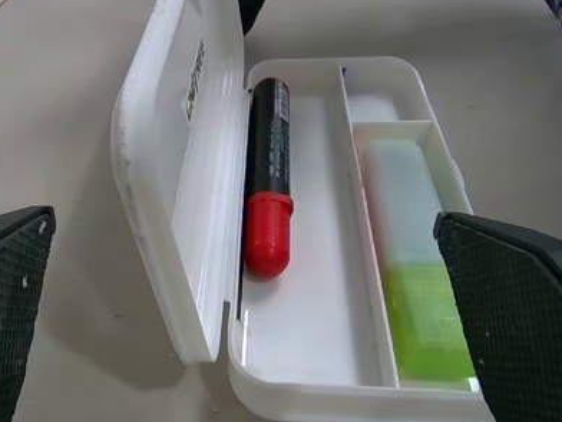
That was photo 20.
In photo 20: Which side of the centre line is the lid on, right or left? Left
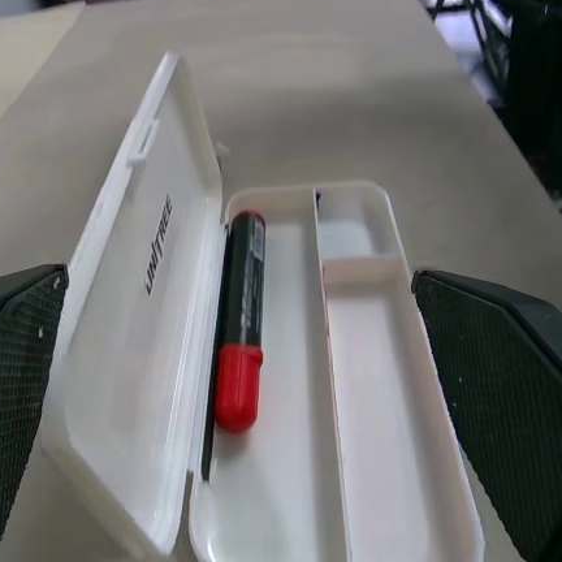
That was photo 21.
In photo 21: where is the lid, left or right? Left
